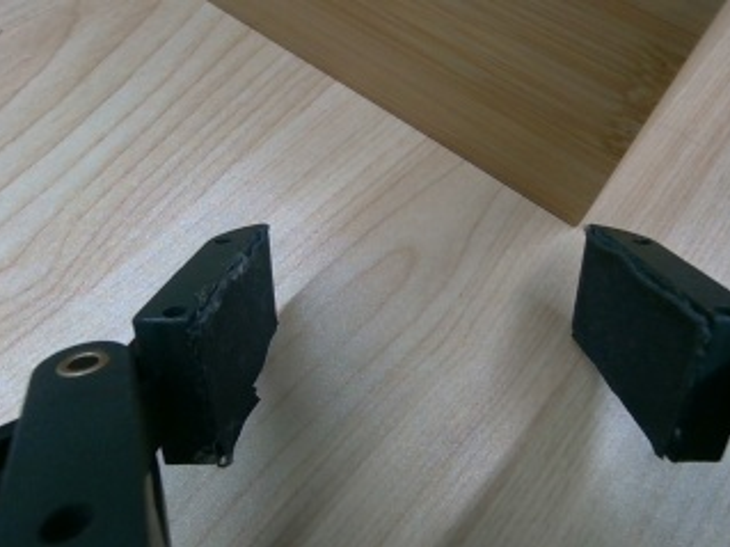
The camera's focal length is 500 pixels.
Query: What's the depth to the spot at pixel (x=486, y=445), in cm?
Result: 9 cm.
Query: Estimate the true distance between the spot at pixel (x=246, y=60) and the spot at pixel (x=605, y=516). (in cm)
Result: 14 cm.
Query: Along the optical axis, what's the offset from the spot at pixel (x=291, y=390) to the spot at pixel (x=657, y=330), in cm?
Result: -3 cm.
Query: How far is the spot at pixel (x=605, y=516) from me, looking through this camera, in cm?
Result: 9 cm.
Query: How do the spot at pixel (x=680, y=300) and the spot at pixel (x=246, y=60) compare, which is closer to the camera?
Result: The spot at pixel (x=680, y=300).
